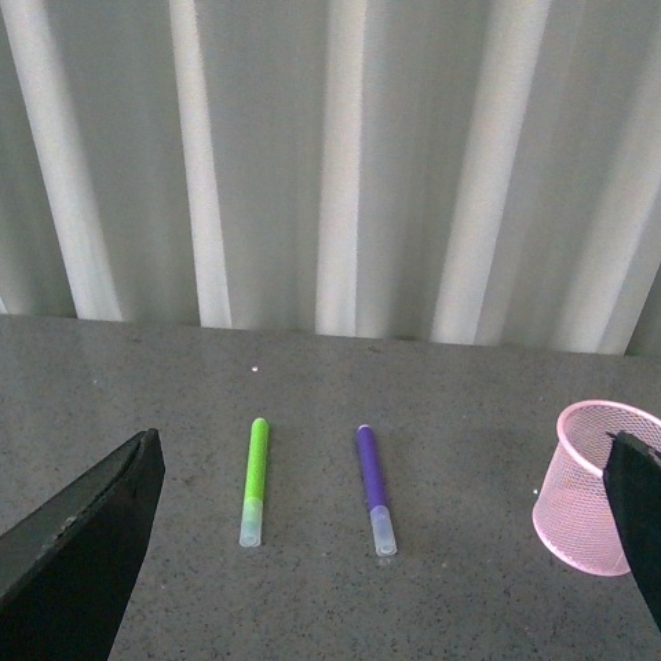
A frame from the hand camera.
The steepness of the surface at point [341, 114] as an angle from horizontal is 88 deg.
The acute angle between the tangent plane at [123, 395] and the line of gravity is 90 deg.
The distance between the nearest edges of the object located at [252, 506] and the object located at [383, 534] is 8.1 cm.
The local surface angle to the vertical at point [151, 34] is 8 deg.
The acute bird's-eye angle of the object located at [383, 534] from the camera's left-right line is 86 deg.
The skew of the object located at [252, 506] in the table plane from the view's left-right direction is 87 deg.
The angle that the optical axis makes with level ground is 30 deg.
